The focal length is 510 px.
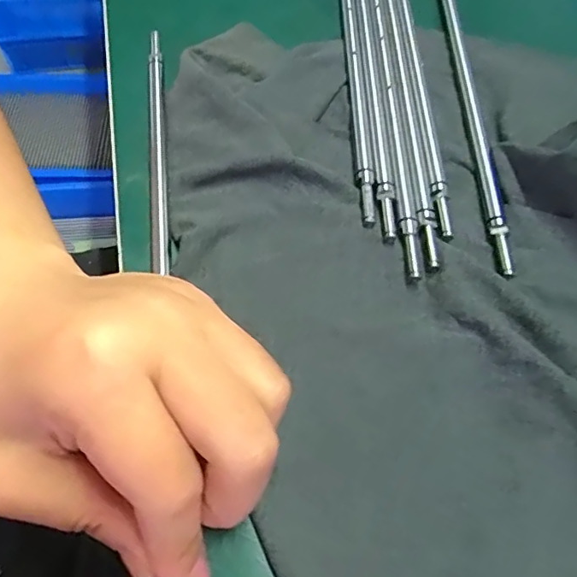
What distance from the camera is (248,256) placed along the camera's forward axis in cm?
20.5

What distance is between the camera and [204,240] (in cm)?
19.9

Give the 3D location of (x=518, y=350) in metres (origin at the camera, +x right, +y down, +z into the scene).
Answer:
(0.082, 0.021, 0.188)

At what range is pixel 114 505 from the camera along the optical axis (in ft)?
0.47

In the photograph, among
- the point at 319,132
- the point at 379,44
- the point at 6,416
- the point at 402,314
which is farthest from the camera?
the point at 379,44

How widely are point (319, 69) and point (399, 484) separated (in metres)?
0.19

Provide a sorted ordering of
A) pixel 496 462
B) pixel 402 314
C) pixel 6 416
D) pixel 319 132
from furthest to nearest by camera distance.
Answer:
pixel 319 132
pixel 402 314
pixel 496 462
pixel 6 416

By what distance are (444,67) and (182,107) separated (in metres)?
0.14

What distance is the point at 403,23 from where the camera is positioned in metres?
0.27

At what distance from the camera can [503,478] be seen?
0.18m

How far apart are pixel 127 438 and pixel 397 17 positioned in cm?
26.1

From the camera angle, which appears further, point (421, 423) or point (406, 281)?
point (406, 281)

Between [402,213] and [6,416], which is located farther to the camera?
[402,213]

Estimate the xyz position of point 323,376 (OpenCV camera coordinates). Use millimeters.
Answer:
(12, 31, 183)

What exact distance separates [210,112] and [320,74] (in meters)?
0.06

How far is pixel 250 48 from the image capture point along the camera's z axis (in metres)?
0.26

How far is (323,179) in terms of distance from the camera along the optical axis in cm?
21.9

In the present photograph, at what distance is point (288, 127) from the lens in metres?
0.23

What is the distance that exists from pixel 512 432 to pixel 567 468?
0.75 inches

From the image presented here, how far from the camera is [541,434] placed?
0.18m

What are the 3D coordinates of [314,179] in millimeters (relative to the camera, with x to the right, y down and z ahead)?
(11, -48, 219)

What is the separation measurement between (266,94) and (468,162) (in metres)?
0.10
